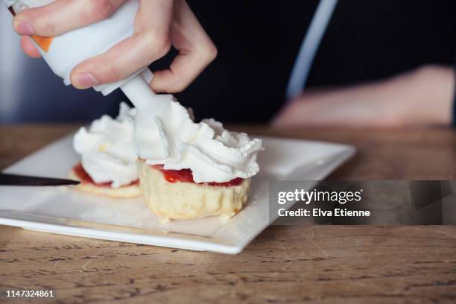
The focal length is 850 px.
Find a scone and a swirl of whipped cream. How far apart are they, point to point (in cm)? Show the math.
Scone: pixel (188, 193), depth ≈ 47.0 cm
Swirl of whipped cream: pixel (194, 144), depth ≈ 47.5 cm
Gap across the image ≈ 2.7 cm
Depth gap = 47.5 - 47.0 = 0.5 cm
Total distance = sqrt(gap across the image^2 + depth gap^2) = sqrt(2.7^2 + 0.5^2) = 2.7 cm
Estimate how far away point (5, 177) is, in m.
0.529
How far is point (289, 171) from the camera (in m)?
0.559
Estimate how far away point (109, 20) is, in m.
0.426
